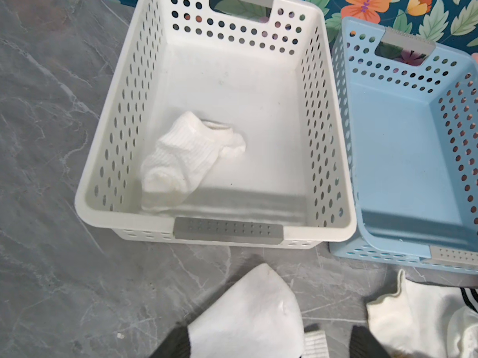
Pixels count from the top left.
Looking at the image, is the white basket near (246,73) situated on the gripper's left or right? left
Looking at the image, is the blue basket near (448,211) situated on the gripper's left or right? right
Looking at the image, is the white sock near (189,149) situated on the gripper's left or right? left
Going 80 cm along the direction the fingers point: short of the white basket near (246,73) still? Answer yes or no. no
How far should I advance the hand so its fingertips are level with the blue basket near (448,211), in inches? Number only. 9.5
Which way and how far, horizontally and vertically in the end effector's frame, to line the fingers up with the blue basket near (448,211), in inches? 9.2 to the right, then 3.8 down
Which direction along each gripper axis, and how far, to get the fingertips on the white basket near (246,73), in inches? 1.5 to the left, then 2.3 up, then 13.3 forward
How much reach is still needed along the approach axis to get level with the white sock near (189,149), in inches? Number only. 7.7
